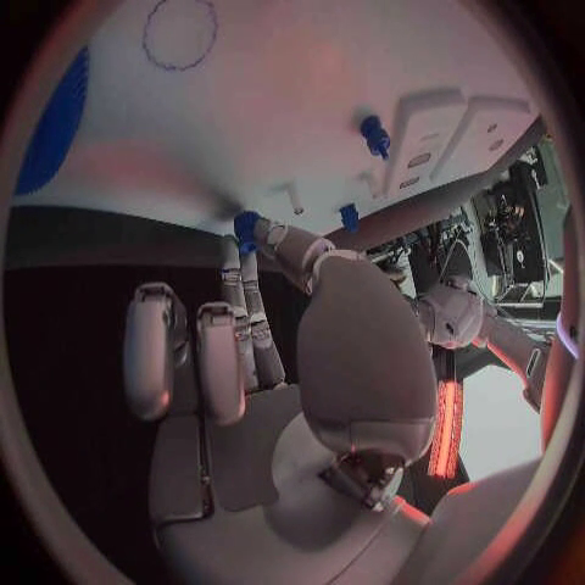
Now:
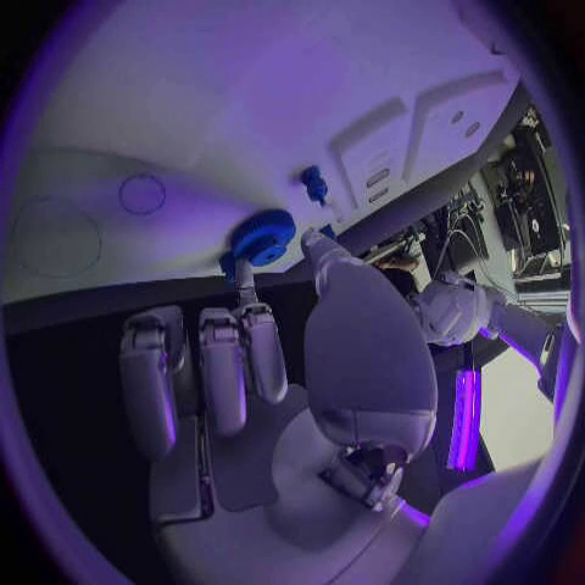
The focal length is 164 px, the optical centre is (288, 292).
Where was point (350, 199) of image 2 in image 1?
[386, 177]
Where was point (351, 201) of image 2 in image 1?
[385, 181]
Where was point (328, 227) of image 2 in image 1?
[351, 207]
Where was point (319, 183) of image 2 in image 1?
[383, 135]
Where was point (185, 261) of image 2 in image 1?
[192, 196]
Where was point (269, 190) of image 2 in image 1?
[328, 124]
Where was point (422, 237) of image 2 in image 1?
[409, 250]
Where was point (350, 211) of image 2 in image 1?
[377, 194]
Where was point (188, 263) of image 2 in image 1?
[194, 201]
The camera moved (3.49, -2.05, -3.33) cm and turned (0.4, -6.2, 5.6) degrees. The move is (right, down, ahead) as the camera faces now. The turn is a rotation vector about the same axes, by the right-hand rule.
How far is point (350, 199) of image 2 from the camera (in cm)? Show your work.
Same point in image 1: (386, 177)
Lens distortion: too large to triangulate
Depth by eye ≈ 15.3 cm
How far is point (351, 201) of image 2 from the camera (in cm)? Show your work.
Same point in image 1: (385, 181)
Lens distortion: too large to triangulate
Depth by eye ≈ 16.0 cm
